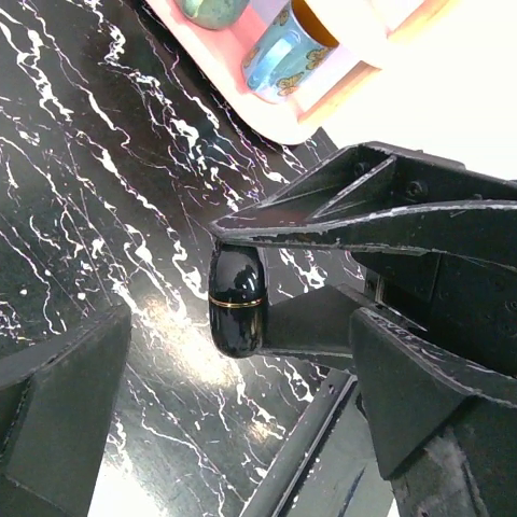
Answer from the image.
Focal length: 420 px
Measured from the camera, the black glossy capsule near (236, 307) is fifteen centimetres away.
